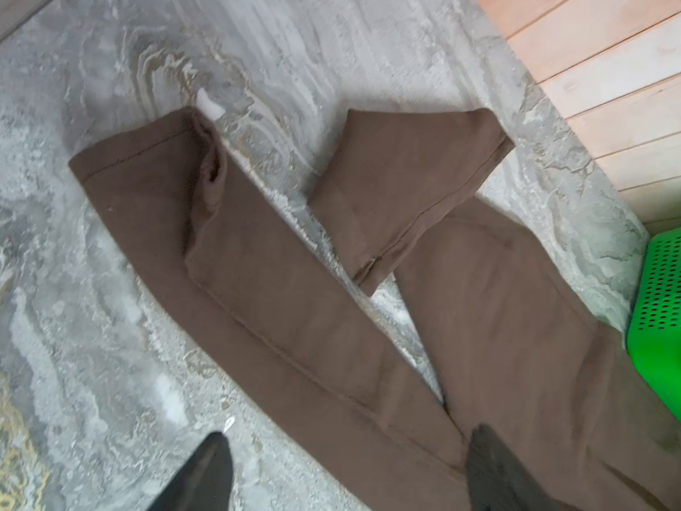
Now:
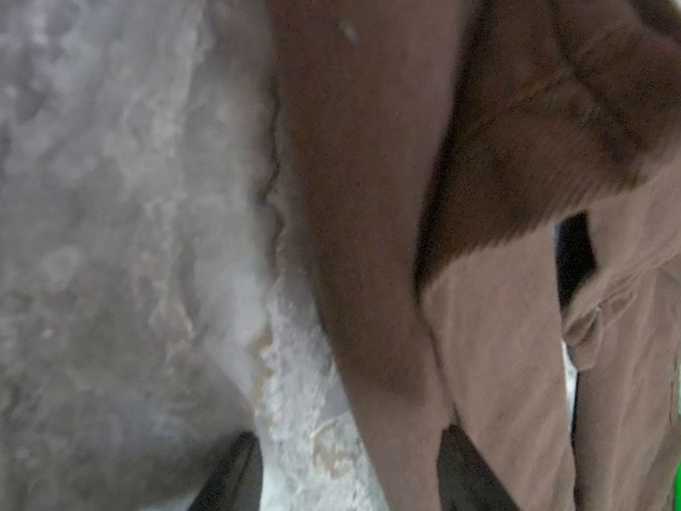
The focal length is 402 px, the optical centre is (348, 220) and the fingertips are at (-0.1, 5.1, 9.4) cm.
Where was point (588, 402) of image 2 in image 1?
[423, 325]
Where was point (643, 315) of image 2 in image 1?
[444, 258]
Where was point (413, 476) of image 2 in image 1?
[255, 375]
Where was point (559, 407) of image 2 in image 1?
[353, 324]
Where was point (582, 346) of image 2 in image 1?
[363, 283]
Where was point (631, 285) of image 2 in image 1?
[404, 239]
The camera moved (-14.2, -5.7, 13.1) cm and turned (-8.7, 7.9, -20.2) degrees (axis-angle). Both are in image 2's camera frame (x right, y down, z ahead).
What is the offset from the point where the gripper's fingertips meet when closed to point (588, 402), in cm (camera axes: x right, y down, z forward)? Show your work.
Same point in image 1: (423, 325)
Lens distortion: small
Without the rotation = (423, 325) rotated by (8.7, -7.9, 20.2) degrees = (338, 271)
Parallax in x = 338 − 588 = -250 px
Pixels from centre = 338 − 348 = -10 px
Depth = (focal length × move right − pixels from centre × move ahead) / parallax = (402 × (-14.2) − (-10) × 13.1) / (-250) = (-5708.4 − (-131)) / (-250) = -5577.4 / (-250) = 22.3 cm
Right of the camera ≈ 13.4 cm
Down from the camera ≈ 9.4 cm
Offset = (right, down, depth) − fingertips = (13.4, 9.4, 22.3) − (-0.1, 5.1, 9.4) = (13.5, 4.3, 12.9) cm
Would closing now pinch that exact spot? no
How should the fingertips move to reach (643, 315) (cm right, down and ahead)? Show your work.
Same point in image 1: (444, 258)
Lens distortion: small
Without the rotation = (444, 258) rotated by (8.7, -7.9, 20.2) degrees = (380, 218)
Parallax in x = 380 − 643 = -263 px
Pixels from centre = 380 − 348 = 32 px
Depth = (focal length × move right − pixels from centre × move ahead) / parallax = (402 × (-14.2) − 32 × 13.1) / (-263) = (-5708.4 − 419.2) / (-263) = -6127.6 / (-263) = 23.3 cm
Right of the camera ≈ 17.1 cm
Down from the camera ≈ 5.2 cm
Offset = (right, down, depth) − fingertips = (17.1, 5.2, 23.3) − (-0.1, 5.1, 9.4) = (17.2, 0.1, 13.9) cm
Would closing now pinch that exact spot? no
